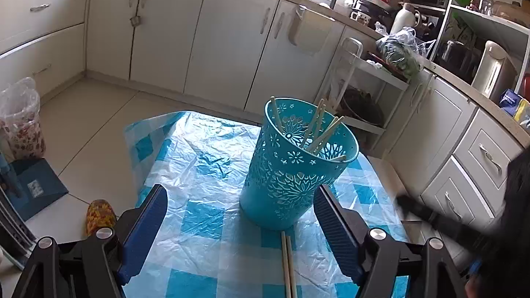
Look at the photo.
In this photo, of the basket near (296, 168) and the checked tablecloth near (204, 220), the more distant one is the checked tablecloth.
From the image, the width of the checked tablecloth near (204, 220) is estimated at 5.5 cm.
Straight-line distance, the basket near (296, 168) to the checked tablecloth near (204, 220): 14.8 cm.
